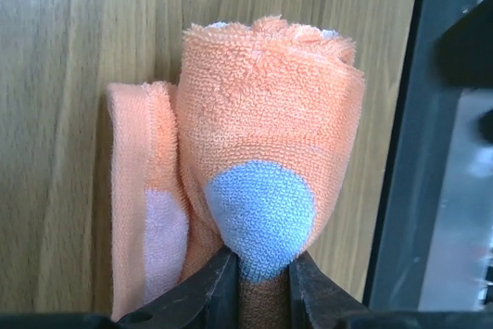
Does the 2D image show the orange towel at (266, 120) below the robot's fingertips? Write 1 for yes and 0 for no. 0
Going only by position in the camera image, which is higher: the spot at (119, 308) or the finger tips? the finger tips
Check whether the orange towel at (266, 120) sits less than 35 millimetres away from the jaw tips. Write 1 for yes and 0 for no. 0
